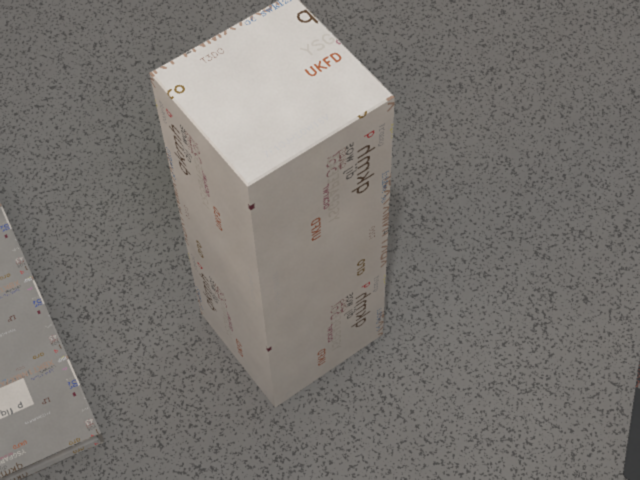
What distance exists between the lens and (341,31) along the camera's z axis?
2.428 feet

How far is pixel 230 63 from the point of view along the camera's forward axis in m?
0.476

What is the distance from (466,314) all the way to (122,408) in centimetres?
18.1

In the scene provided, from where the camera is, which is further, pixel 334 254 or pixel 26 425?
pixel 26 425

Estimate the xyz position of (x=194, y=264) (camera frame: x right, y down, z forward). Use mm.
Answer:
(-60, 12, 591)

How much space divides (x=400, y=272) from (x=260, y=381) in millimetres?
99

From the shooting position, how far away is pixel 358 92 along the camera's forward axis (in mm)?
467

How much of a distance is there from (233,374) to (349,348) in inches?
2.36

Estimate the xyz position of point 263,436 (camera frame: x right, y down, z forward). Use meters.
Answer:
(-0.028, 0.096, 0.605)

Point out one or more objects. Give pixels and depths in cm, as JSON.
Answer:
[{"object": "box", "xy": [281, 191], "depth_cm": 46.4}]

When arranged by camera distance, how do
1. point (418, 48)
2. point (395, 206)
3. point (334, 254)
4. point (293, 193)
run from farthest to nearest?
1. point (418, 48)
2. point (395, 206)
3. point (334, 254)
4. point (293, 193)

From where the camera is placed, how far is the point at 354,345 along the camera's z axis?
619mm

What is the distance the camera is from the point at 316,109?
46.3 cm

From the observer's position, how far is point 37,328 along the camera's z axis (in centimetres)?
62.6

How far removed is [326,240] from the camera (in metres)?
0.517

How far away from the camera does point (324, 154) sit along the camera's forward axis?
0.465 m

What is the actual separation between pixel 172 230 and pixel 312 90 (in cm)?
22.1

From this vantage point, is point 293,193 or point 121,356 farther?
point 121,356
